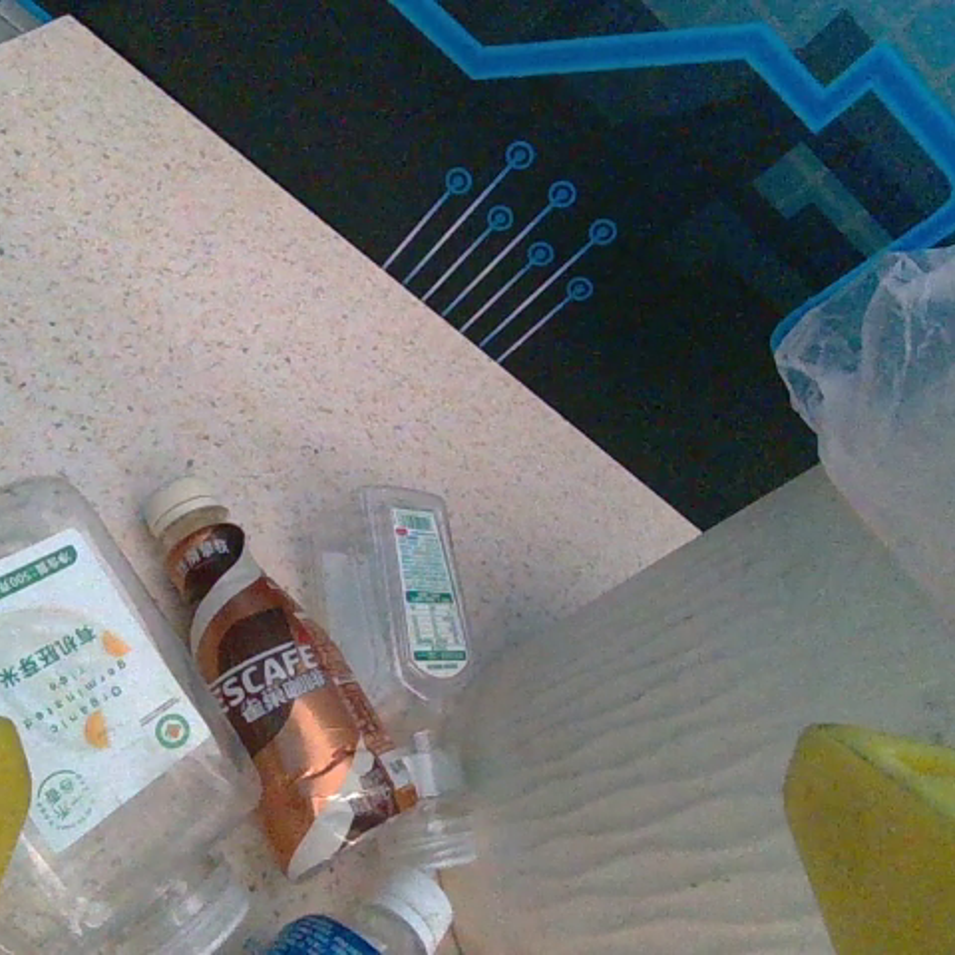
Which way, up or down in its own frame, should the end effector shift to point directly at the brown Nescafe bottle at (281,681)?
down
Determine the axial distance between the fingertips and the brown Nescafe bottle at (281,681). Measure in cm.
15.1 centimetres
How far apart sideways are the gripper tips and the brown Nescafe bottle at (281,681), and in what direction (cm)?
left 4.5 centimetres
